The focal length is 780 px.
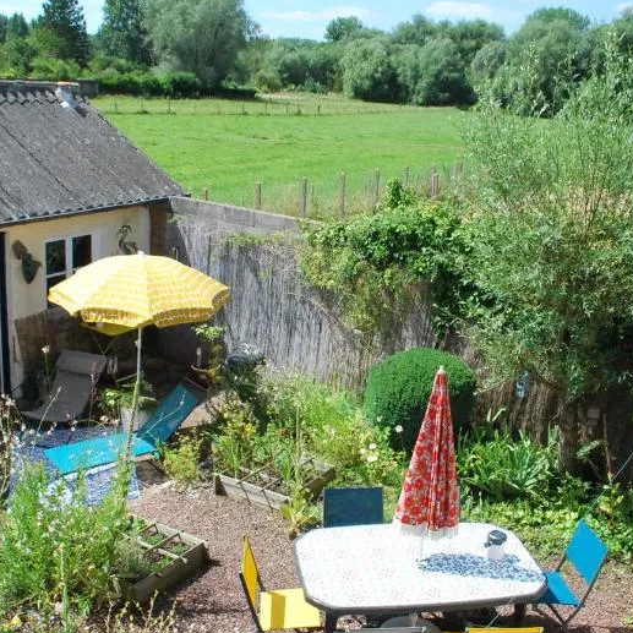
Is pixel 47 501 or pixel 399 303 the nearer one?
pixel 47 501

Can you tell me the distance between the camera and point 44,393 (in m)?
9.71

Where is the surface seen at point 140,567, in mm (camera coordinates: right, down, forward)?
(-1300, 1850, 5822)

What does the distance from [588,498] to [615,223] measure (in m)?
2.70

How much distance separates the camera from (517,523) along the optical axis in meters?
7.16

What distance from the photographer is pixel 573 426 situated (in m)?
7.75

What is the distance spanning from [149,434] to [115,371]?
6.53 feet

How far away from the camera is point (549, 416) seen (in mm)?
8201

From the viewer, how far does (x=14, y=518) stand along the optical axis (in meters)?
5.66

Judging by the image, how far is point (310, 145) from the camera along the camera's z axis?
31.2 metres

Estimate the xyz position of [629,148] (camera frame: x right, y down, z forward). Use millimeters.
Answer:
(2593, -1387, 6389)

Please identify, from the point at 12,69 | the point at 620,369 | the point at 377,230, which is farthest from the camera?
the point at 12,69

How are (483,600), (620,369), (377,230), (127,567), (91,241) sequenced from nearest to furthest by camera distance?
(483,600) → (127,567) → (620,369) → (377,230) → (91,241)

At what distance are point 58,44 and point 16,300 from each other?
7791cm

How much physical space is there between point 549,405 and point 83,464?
4.71 meters

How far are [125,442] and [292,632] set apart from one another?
132 inches

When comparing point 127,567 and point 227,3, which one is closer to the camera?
point 127,567

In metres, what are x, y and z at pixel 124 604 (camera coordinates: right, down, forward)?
(-1.38, 2.07, 5.70)

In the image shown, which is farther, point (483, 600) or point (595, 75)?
point (595, 75)

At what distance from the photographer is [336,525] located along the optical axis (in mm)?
6166

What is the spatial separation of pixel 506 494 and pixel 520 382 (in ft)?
4.12

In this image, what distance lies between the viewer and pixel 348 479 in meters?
7.78

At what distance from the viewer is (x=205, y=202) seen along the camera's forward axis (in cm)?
1070
